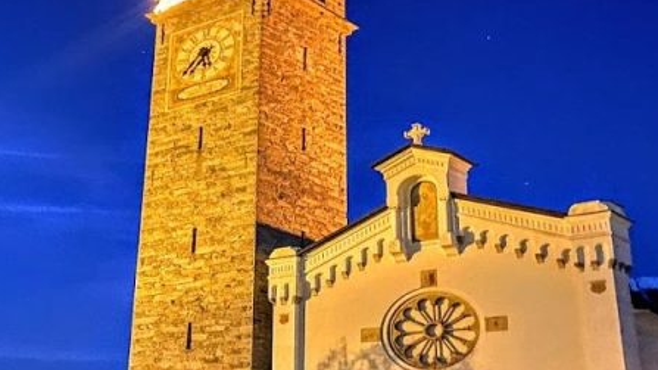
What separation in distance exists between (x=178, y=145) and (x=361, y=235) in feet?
23.3

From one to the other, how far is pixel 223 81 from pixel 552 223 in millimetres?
10957

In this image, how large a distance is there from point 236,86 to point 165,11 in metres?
4.69

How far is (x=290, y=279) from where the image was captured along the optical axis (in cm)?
2250

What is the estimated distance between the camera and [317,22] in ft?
93.8

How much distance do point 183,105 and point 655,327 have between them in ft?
47.9

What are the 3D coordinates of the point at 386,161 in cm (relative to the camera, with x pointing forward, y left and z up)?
(2228, -142, 61)

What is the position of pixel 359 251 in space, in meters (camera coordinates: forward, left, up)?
(22.00, -0.74, -1.70)

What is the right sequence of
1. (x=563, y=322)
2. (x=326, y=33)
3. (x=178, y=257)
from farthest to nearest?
(x=326, y=33), (x=178, y=257), (x=563, y=322)

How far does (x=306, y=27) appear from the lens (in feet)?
92.1

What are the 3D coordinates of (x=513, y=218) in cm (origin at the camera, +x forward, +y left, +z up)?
(2040, -419, -79)

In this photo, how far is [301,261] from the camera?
22710mm

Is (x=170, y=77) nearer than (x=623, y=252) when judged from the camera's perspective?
No

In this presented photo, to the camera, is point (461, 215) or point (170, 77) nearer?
point (461, 215)

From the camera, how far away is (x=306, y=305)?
73.7ft

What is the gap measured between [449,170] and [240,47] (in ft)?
26.7

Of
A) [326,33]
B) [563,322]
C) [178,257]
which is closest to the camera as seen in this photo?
[563,322]

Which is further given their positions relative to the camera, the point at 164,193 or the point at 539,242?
the point at 164,193

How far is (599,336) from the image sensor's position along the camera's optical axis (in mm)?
18617

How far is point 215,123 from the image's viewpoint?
1003 inches

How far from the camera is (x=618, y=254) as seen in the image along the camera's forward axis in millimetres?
19299

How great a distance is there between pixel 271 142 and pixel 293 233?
2.78 meters

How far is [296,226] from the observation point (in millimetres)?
25227
